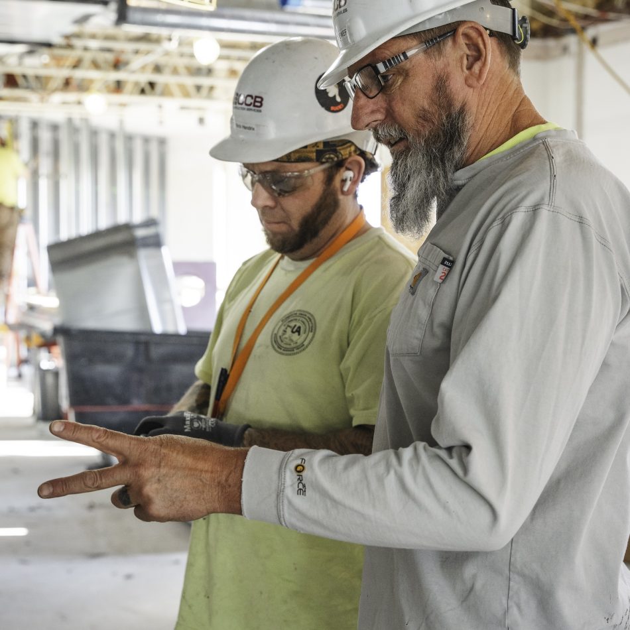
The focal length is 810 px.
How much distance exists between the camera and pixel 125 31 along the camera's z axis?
42.8ft

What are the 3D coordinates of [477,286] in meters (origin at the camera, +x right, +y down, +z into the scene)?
(0.25, -0.04, 1.24)

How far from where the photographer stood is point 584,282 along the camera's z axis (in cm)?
115

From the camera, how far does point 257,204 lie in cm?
240

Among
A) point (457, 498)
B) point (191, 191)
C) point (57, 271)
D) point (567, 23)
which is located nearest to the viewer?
point (457, 498)

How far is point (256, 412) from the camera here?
2229mm

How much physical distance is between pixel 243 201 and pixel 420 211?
19.4 metres

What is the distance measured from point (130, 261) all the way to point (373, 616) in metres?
6.06

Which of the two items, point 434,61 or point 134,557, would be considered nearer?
point 434,61

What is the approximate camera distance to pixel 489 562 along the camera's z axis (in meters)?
1.30

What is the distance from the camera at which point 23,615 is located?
4.44m

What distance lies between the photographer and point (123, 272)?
23.9ft

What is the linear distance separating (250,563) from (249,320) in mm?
694

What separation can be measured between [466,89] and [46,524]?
212 inches

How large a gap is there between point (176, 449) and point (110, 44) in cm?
1271

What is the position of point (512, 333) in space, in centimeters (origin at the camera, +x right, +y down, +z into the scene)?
(28, 3, 114)

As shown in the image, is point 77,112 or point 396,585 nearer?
point 396,585

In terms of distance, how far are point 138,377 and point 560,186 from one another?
5685 millimetres

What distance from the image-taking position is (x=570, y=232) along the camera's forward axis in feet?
3.86

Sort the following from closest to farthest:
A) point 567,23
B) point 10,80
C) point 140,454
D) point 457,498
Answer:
point 457,498 → point 140,454 → point 567,23 → point 10,80

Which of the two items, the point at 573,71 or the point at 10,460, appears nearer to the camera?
the point at 10,460

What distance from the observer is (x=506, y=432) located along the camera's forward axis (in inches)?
44.1

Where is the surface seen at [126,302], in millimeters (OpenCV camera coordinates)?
(-1700, -111, 7340)
